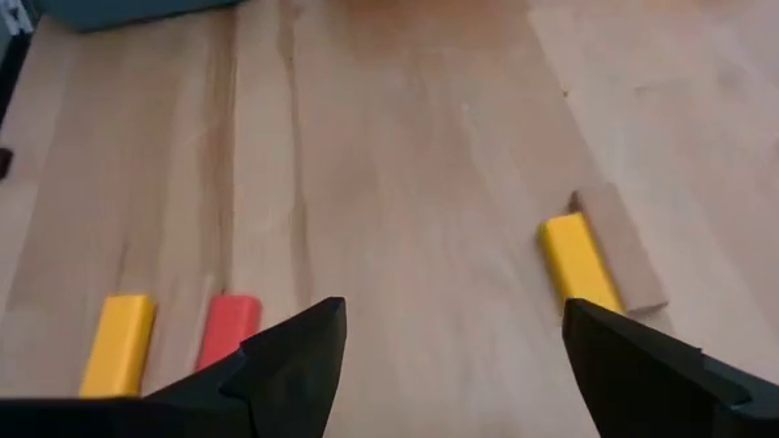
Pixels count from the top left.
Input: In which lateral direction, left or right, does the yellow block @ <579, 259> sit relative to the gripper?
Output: right
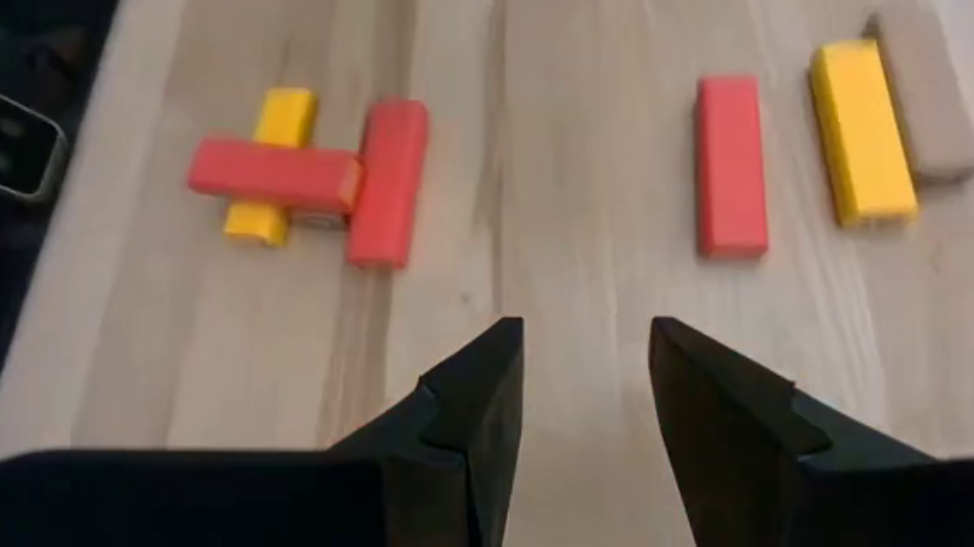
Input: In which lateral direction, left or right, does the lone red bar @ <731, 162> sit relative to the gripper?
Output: right
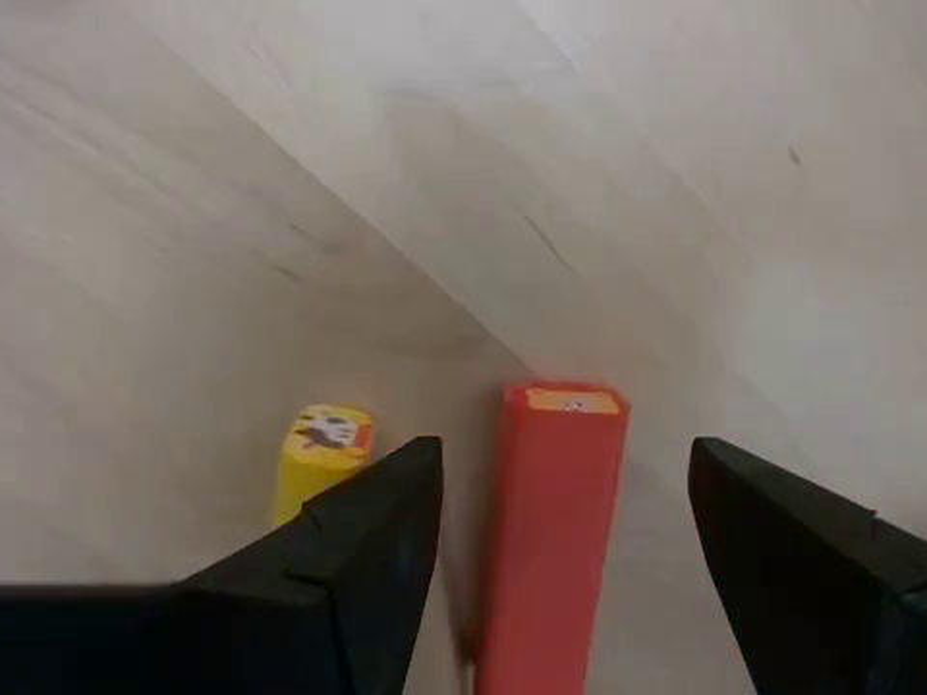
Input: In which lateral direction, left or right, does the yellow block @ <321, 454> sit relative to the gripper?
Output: left
